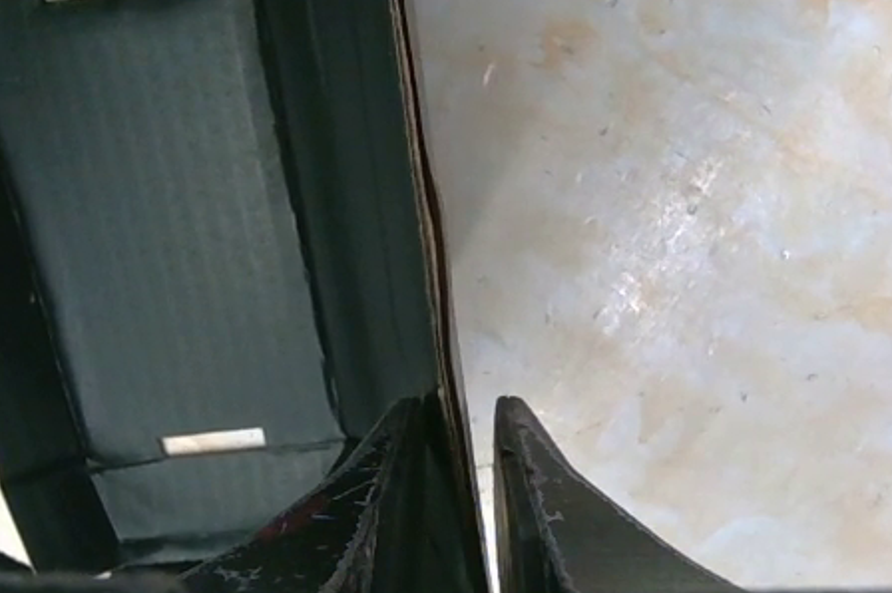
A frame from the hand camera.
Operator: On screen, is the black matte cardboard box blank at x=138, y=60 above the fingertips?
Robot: Yep
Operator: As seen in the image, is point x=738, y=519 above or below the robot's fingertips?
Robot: Below
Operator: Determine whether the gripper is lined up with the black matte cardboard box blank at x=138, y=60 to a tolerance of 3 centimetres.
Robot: Nope
